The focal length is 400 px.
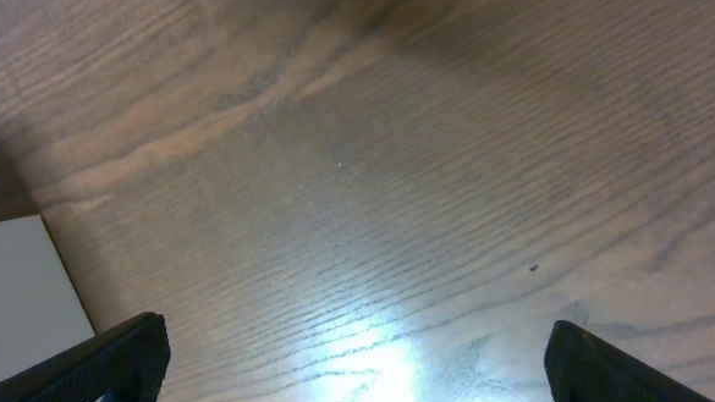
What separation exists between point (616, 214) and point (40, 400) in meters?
0.260

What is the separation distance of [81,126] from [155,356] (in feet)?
0.762

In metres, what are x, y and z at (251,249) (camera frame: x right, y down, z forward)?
(-0.069, 0.032, 0.256)

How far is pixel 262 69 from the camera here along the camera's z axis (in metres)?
0.240

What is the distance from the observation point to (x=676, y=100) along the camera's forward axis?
0.711ft

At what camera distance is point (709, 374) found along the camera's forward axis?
0.763 ft

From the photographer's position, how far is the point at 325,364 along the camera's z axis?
0.260m

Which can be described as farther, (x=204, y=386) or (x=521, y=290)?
(x=204, y=386)

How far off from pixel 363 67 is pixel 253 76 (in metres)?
0.068

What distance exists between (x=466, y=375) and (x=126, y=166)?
259 mm

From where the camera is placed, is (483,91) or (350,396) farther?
(350,396)

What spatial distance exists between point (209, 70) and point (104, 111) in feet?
0.256

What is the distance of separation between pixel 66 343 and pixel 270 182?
6.42 inches

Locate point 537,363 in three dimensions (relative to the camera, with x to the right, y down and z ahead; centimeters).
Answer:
(11.1, 10.0, 24.4)

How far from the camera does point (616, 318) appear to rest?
0.770ft

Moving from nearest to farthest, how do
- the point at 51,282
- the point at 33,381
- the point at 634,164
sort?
the point at 33,381 → the point at 634,164 → the point at 51,282

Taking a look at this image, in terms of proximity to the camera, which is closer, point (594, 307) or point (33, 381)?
point (33, 381)

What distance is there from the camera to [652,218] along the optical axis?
0.741 ft

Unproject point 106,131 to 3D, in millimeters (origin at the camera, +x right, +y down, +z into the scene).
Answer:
(-165, -46, 257)

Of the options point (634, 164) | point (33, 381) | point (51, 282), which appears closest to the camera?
point (33, 381)

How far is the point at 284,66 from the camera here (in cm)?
23.9

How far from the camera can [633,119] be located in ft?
0.723

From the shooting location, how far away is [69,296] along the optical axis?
0.848 feet
